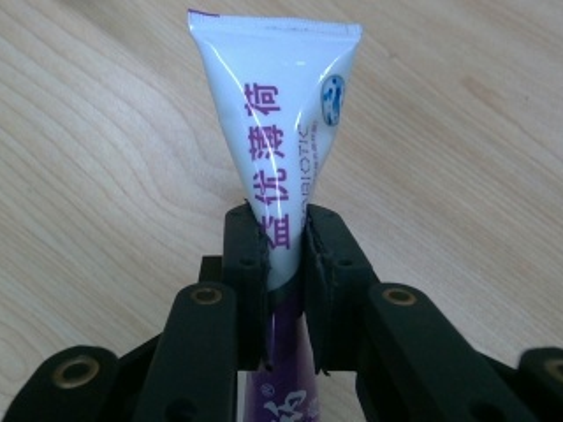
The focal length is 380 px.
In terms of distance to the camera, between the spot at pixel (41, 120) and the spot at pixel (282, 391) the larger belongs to the spot at pixel (41, 120).
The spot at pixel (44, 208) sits 16.2cm from the camera.
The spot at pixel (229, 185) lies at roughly 17.1cm from the camera.
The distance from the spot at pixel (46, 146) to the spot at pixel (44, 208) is 2.9cm.
